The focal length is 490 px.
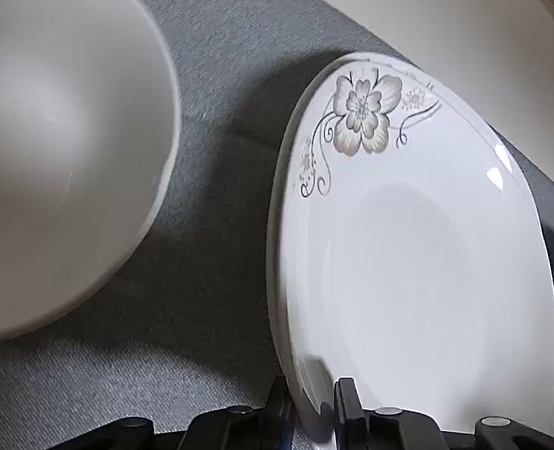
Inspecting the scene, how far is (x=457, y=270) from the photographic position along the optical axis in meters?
0.23

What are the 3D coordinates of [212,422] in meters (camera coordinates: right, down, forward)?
(-0.014, 0.040, 0.094)

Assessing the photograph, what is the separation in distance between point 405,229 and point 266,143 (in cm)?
7.3

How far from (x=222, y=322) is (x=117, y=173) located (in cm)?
7.0

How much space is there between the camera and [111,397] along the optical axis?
15.3 cm

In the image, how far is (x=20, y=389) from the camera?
0.14 meters

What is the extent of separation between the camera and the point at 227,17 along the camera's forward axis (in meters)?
0.21

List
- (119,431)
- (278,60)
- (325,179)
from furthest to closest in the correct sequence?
(278,60) > (325,179) > (119,431)

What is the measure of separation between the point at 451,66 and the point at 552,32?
0.496ft

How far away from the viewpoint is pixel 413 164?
225mm

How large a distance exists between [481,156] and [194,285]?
16.6cm

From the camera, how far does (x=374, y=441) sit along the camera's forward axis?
0.10m

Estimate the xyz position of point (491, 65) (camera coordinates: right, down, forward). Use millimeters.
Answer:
(168, -132, 350)

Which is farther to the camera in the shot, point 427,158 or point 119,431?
point 427,158

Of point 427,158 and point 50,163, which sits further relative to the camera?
point 427,158

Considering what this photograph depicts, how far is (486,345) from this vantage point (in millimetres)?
233

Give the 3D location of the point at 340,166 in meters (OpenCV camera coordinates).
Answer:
(0.025, -0.024, 0.196)

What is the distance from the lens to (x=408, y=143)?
0.22m

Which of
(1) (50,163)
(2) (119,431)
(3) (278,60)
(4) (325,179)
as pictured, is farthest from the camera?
(3) (278,60)

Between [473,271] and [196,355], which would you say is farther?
[473,271]

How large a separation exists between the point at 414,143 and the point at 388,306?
0.08 metres

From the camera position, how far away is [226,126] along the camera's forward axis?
0.20m

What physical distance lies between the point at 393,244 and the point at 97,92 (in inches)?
5.43
